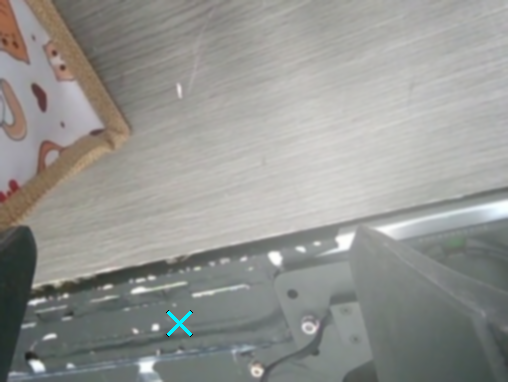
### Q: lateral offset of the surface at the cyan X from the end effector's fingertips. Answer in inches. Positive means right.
-0.4

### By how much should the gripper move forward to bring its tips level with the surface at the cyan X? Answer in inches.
2.9

